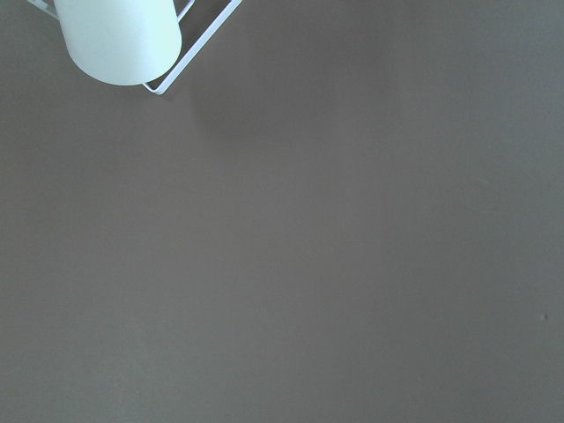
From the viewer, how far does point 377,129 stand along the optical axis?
336 mm

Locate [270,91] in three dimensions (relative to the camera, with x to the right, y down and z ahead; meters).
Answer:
(-0.010, -0.099, 0.330)

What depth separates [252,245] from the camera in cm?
33.8

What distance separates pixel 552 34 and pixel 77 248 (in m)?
0.420

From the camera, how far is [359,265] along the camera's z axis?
0.342 meters

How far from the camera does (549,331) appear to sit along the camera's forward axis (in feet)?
1.138

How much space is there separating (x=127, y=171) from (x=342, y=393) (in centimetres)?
25.6

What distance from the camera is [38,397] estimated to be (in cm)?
34.1

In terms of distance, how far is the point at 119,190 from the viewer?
332 millimetres

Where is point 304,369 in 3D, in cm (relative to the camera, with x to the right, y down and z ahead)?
(1.8, 13.1, 34.4)

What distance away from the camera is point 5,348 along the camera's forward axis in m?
0.339

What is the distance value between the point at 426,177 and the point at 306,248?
0.115m

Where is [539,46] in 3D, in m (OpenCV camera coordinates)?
(0.207, -0.135, 0.327)

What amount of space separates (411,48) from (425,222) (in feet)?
0.465

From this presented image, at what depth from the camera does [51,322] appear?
339 mm

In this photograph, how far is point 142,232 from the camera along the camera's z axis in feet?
1.097

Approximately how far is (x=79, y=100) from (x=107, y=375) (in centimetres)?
22.7

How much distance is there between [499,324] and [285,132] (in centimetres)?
24.3
